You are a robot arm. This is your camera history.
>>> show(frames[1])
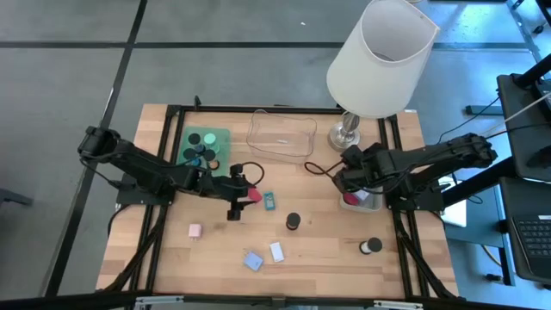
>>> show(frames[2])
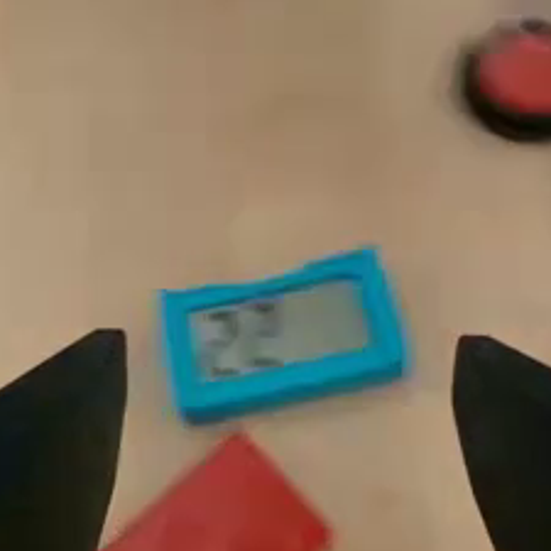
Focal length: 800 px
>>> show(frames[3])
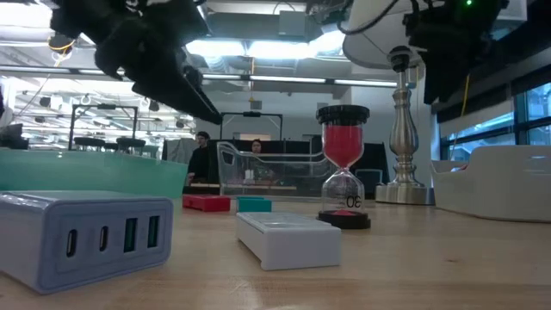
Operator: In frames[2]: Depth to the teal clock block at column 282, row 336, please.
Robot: About 21 cm
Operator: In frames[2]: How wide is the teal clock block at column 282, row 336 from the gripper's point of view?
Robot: About 3 cm
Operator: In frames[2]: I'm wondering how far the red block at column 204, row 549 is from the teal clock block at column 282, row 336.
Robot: About 6 cm
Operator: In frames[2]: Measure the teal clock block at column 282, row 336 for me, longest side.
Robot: About 6 cm
